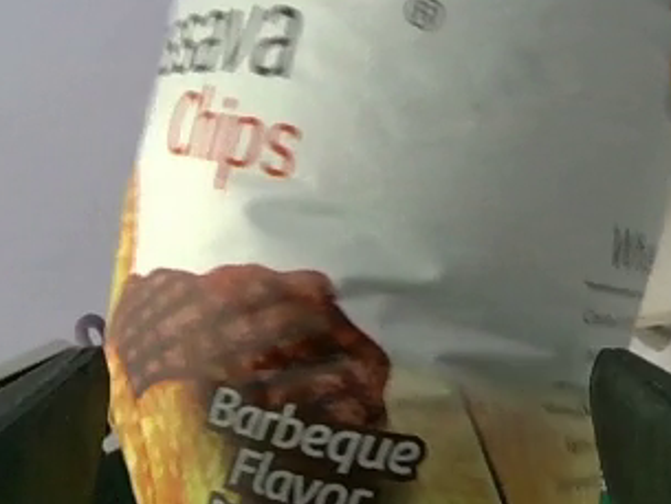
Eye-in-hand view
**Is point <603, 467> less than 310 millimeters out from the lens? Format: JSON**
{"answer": true}

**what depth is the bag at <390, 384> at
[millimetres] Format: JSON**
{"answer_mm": 139}

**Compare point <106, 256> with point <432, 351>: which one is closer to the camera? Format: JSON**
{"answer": "point <432, 351>"}

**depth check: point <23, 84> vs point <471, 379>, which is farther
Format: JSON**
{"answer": "point <23, 84>"}

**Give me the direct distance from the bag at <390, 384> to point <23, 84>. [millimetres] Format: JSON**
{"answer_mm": 784}

